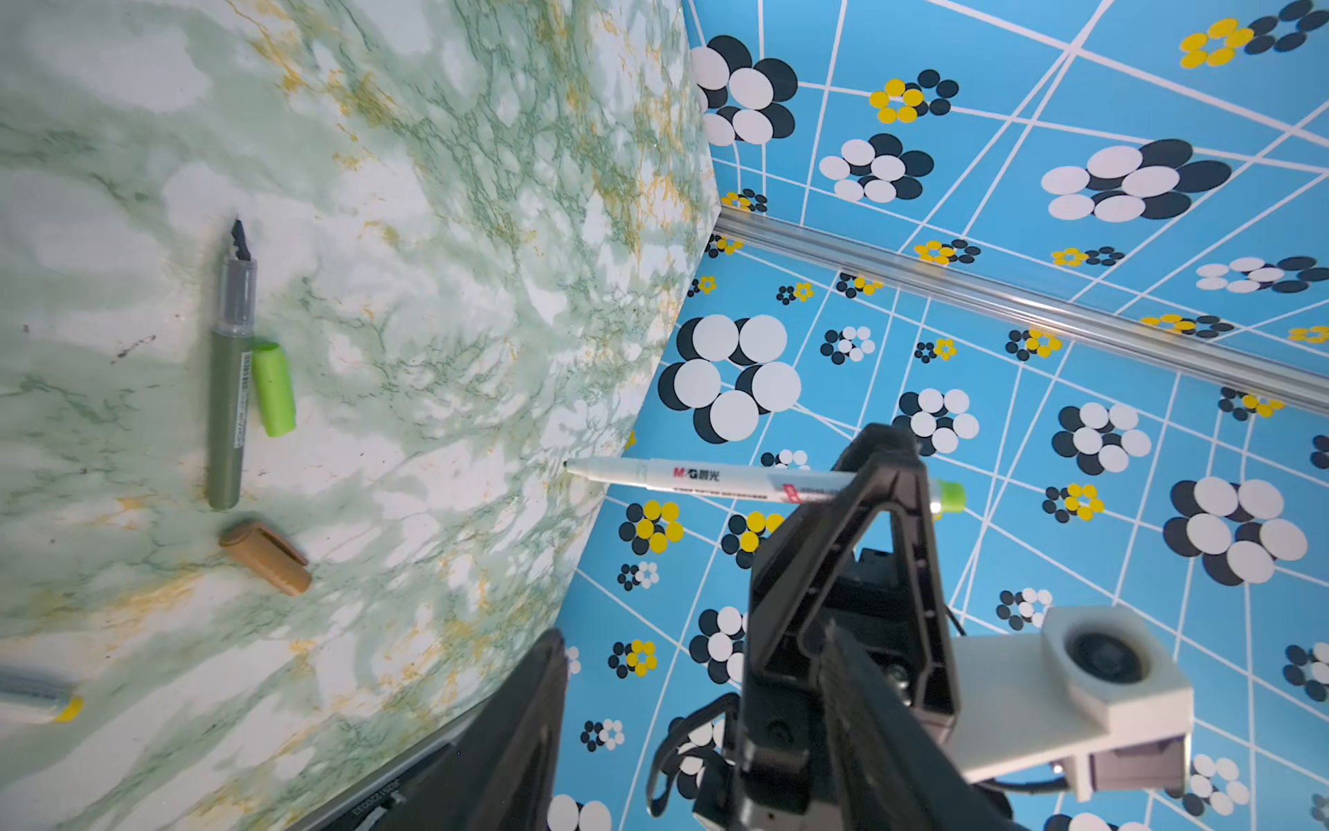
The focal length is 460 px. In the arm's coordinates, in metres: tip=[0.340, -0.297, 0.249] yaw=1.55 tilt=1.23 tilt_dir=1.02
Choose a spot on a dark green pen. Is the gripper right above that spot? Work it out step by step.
Dark green pen: pixel (232, 330)
Spot straight below the gripper: left of the image
Offset right in the image ≈ 0.036 m
Offset up in the image ≈ -0.041 m
Image right, in the arm's axes = (cos(yaw), sin(yaw)) = (cos(1.55), sin(1.55)) = (0.021, 1.000)
Image up, in the arm's axes = (-sin(yaw), cos(yaw)) = (-1.000, 0.021)
Move = offset right × image right + offset up × image up = 0.036 × (0.021, 1.000) + (-0.041) × (-1.000, 0.021) = (0.042, 0.035) m
New position = tip + move = (0.340, -0.297) + (0.042, 0.035) = (0.382, -0.262) m
Distance to move = √(0.042² + 0.035²) = 0.055 m
Lined up (within 0.02 m)? 0.055 ≥ 0.02, so no
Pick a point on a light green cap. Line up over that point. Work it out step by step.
Light green cap: pixel (274, 390)
Spot straight below the gripper: left of the image
Offset right in the image ≈ 0.029 m
Offset up in the image ≈ -0.072 m
Image right, in the arm's axes = (cos(yaw), sin(yaw)) = (cos(1.55), sin(1.55)) = (0.021, 1.000)
Image up, in the arm's axes = (-sin(yaw), cos(yaw)) = (-1.000, 0.021)
Move = offset right × image right + offset up × image up = 0.029 × (0.021, 1.000) + (-0.072) × (-1.000, 0.021) = (0.073, 0.027) m
New position = tip + move = (0.340, -0.297) + (0.073, 0.027) = (0.413, -0.270) m
Distance to move = √(0.073² + 0.027²) = 0.078 m
Already lined up (within 0.02 m)? 0.078 ≥ 0.02, so no
